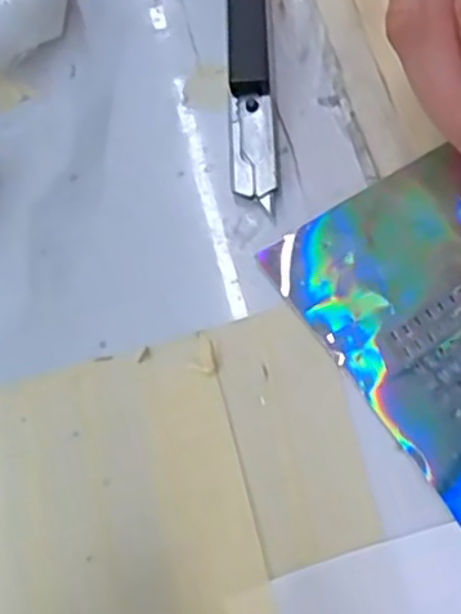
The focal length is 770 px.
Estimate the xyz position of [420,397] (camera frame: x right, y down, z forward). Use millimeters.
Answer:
(37, 18, 150)

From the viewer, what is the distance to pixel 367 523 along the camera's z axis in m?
0.141

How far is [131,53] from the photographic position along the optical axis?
0.204m

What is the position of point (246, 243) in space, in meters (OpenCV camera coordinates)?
(0.004, -0.014, 0.171)

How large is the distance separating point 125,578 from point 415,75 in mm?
112

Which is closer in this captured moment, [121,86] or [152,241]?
[152,241]

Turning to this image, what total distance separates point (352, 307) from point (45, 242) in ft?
0.232

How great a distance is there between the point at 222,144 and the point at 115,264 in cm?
3.9

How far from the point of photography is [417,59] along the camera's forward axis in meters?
0.151

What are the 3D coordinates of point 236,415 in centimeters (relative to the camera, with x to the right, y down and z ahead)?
(0.1, 2.1, 15.3)

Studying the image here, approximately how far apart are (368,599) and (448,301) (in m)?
0.060

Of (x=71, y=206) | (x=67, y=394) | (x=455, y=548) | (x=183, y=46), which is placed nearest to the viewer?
(x=455, y=548)

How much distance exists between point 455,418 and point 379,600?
0.036m

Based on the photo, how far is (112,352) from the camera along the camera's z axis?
0.536 feet

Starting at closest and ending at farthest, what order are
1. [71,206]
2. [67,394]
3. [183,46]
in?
1. [67,394]
2. [71,206]
3. [183,46]

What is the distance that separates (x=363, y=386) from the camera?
152 millimetres

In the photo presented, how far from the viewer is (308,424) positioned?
0.495 ft

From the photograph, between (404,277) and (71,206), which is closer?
(404,277)

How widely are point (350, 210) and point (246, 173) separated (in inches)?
1.01

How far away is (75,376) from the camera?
162mm

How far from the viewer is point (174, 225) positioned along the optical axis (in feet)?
0.581

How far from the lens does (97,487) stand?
0.151m
